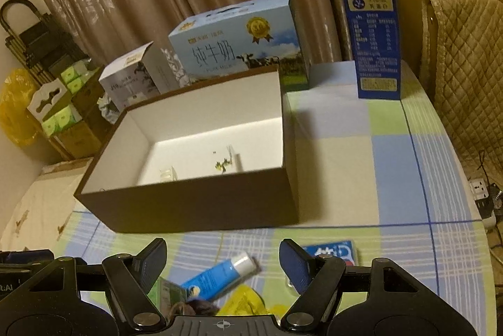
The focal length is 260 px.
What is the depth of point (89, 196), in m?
0.369
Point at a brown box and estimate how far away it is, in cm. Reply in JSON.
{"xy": [180, 133], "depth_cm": 56.9}
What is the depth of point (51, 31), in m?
1.424
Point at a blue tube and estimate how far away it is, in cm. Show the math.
Pixel: (210, 282)
Opposite edges: (213, 266), (226, 288)
Apparent size = √((226 − 213)² + (288 − 266)²) = 26 px
True size ≈ 3.2 cm
Distance from the camera = focal length × true size ÷ apparent size = 260 × 3.2 ÷ 26 = 32.0 cm
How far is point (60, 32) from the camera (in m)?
1.489
